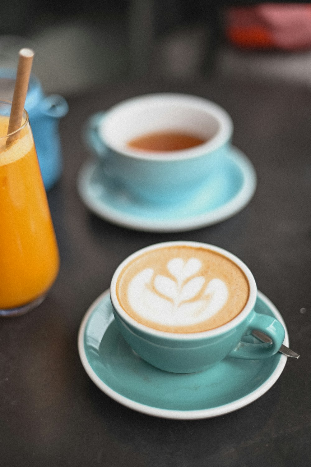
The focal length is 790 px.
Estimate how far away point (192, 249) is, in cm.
60.2
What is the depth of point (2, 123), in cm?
58.7
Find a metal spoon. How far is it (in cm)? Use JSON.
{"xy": [268, 340], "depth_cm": 57.4}
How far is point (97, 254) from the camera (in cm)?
70.9
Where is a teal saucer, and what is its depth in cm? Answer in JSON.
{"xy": [168, 385], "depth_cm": 55.9}
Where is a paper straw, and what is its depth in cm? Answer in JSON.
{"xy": [19, 91], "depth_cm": 53.6}
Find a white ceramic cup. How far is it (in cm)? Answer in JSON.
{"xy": [161, 165], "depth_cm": 71.5}
